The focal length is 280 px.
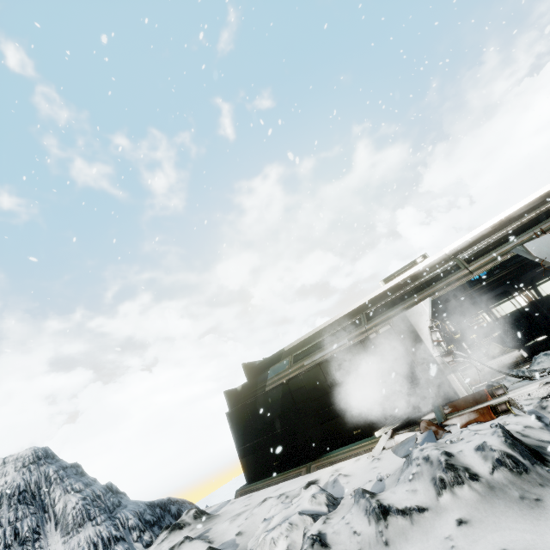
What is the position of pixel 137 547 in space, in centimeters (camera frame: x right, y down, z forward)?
(-442, 879, 886)

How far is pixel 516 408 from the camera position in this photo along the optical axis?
18.1 feet

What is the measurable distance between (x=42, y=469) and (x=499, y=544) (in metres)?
14.2

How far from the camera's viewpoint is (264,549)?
4.92 metres

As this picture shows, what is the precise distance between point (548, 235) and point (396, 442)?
6.39 m

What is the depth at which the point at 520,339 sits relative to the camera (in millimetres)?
12359

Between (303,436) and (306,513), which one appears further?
(303,436)

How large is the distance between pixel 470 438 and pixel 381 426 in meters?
4.09

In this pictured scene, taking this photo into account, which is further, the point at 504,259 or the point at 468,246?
the point at 468,246

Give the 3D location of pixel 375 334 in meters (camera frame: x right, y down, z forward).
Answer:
(3.34, 1.99, 9.18)

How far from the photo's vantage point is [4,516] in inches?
345

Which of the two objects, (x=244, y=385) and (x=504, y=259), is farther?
(x=244, y=385)

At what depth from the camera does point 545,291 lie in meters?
12.9

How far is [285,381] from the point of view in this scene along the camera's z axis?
10602mm

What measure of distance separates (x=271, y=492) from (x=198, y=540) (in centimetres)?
252

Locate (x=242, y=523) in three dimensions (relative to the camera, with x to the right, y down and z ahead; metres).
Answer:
(-0.83, 6.38, 7.05)

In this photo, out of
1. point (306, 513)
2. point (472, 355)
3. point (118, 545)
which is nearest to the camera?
point (306, 513)

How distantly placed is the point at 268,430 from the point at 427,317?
24.0ft

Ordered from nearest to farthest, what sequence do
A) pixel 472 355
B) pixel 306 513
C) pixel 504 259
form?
pixel 306 513
pixel 504 259
pixel 472 355

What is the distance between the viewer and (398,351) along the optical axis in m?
8.68

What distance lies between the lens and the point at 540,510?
342 centimetres

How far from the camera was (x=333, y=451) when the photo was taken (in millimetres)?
9023

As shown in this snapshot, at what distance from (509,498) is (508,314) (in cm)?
1300
